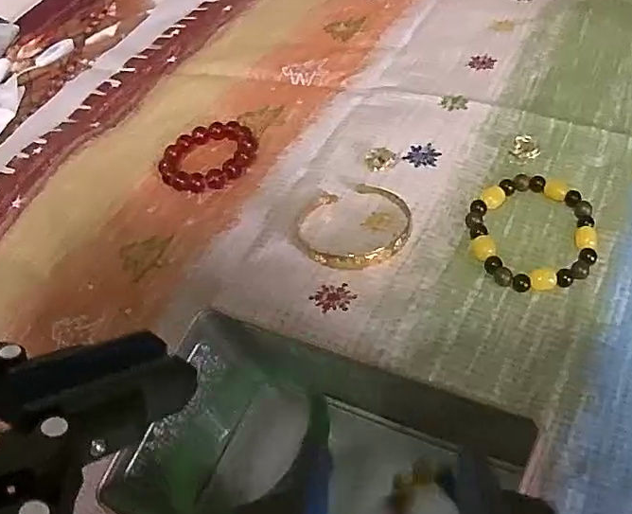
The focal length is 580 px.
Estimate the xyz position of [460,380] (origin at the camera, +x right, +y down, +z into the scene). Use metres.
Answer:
(0.067, 0.057, 0.261)

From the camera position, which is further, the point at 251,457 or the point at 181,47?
the point at 181,47

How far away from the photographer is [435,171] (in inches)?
13.97

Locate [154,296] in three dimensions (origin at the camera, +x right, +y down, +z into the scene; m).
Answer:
(-0.096, 0.022, 0.336)

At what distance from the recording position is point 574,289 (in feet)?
0.92

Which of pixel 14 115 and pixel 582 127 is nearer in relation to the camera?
pixel 582 127

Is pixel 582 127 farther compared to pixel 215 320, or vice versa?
pixel 582 127

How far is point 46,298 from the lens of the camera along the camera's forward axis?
1.164ft

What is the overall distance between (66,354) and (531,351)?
20.6cm

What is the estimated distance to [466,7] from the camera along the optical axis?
19.03 inches

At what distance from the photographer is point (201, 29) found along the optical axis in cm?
57.3

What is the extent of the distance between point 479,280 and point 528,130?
0.13 metres

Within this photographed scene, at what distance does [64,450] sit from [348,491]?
143 millimetres

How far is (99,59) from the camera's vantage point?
0.59m

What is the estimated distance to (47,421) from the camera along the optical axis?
126 millimetres

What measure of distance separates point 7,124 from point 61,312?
0.31 m

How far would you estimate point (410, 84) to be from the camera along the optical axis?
42.1cm

